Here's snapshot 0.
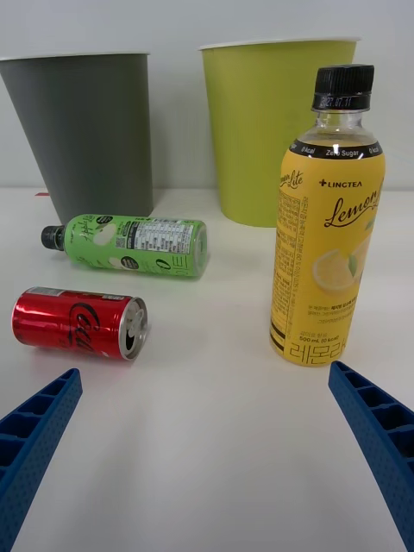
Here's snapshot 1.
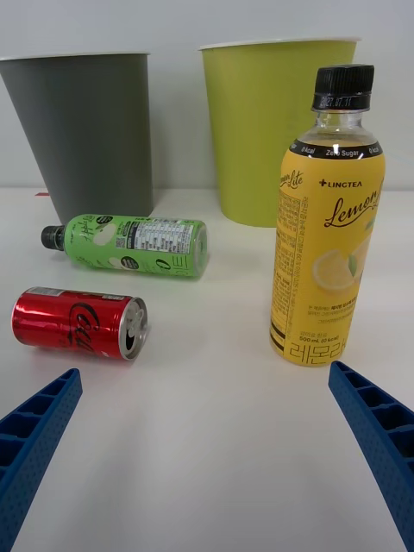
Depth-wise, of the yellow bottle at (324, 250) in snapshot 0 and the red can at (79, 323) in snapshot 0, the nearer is the yellow bottle.
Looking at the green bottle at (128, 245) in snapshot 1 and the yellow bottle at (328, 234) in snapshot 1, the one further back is the green bottle.
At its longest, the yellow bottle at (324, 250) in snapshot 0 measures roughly 8.1 inches.
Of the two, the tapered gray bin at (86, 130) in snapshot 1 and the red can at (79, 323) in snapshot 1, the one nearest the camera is the red can.
